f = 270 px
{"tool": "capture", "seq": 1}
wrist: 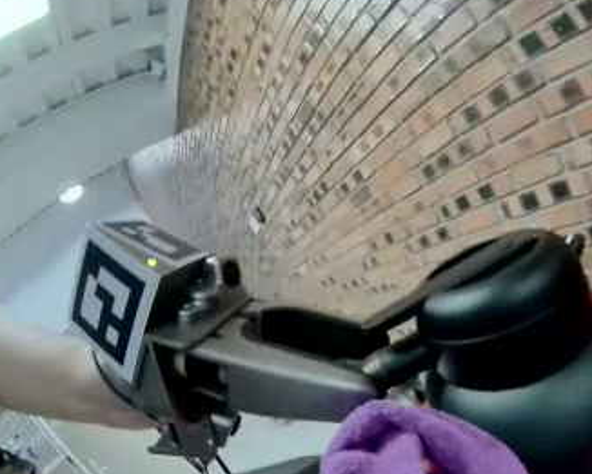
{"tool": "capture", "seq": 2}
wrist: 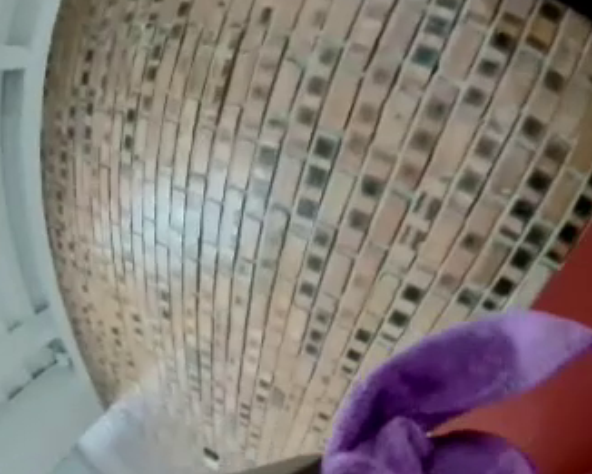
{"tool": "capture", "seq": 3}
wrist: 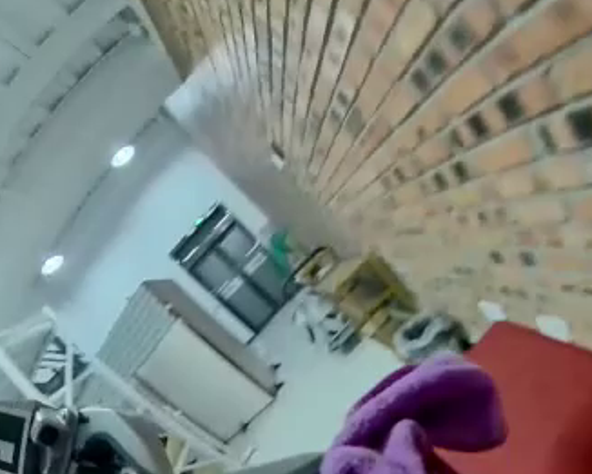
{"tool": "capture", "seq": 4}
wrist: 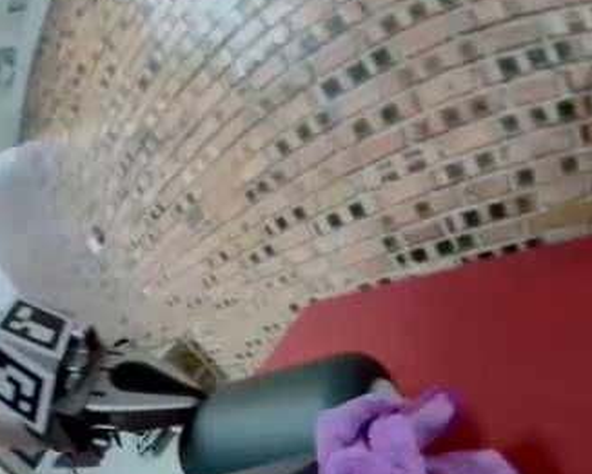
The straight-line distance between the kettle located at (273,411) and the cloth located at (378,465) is 0.108 metres.
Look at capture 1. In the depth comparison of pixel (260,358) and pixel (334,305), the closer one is pixel (260,358).
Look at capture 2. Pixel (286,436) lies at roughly 0.940 metres from the camera.
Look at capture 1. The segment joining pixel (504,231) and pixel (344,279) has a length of 0.833 metres.
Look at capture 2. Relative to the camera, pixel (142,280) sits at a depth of 0.977 metres.
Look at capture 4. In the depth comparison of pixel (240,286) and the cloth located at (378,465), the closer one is the cloth located at (378,465).
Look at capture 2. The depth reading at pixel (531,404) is 0.185 metres.
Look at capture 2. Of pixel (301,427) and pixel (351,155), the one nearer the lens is pixel (351,155).
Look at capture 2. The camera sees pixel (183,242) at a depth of 0.835 metres.
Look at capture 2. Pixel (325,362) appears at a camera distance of 0.743 metres.
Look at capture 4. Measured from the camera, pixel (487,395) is 0.190 metres away.
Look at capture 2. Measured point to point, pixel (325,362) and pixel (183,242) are 0.554 metres apart.
